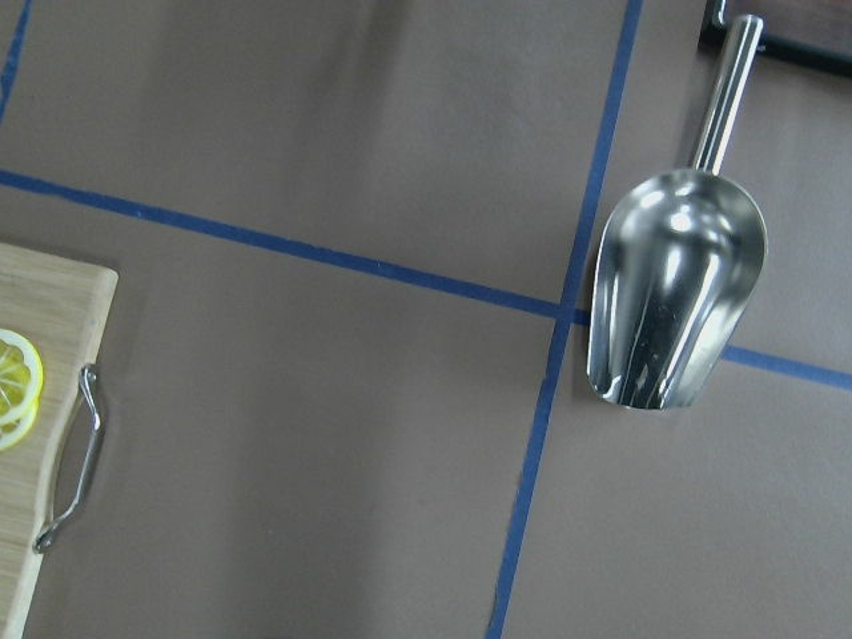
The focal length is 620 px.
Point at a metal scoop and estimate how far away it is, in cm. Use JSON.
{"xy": [676, 286], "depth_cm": 37.3}
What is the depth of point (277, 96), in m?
0.414
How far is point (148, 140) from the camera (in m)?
0.410
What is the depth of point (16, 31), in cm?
41.6
